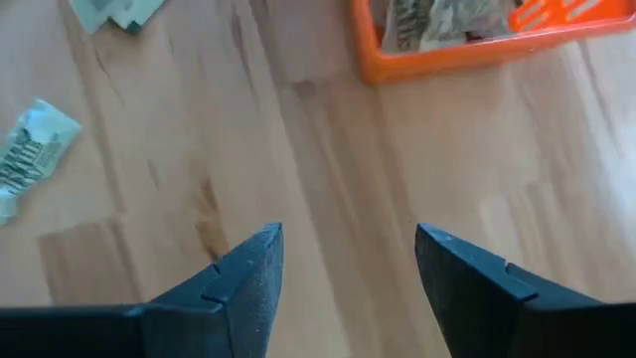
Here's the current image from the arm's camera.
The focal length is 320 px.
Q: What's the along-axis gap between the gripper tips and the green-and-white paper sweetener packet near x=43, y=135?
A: 6.0 cm
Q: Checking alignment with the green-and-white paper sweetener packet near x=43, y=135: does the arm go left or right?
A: left
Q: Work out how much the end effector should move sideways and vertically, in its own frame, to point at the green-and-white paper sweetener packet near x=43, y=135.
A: left by 14.9 cm / up by 2.1 cm
